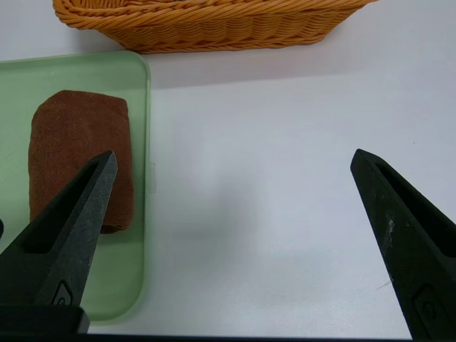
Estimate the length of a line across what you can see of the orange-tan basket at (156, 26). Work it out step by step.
True span ≈ 24.6 cm
Opposite edges: (71, 26), (335, 26)
Span in the image = 335 - 71 = 264 px
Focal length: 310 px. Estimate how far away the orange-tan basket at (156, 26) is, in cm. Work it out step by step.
Depth = focal length × true span / span in the image = 310 × 24.6 / 264 = 28.9 cm
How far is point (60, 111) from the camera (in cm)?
25.7
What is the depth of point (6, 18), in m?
0.382
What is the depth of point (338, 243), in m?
0.263
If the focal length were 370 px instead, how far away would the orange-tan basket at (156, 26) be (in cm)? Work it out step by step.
Depth = focal length × true span / span in the image = 370 × 24.6 / 264 = 34.5 cm
